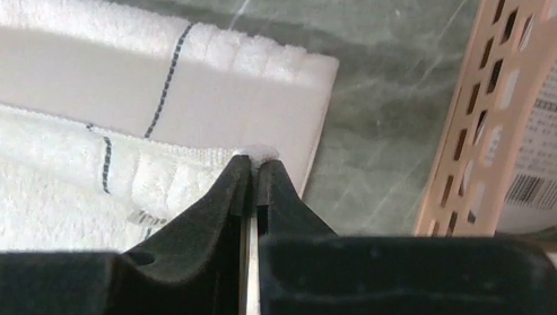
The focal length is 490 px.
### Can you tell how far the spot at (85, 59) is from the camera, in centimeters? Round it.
roughly 25 centimeters

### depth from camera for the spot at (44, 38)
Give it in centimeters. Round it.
roughly 25 centimeters

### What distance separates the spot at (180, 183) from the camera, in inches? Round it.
roughly 10 inches

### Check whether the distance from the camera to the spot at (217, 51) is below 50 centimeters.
yep

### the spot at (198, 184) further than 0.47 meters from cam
nope

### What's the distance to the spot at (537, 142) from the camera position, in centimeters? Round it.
roughly 20 centimeters

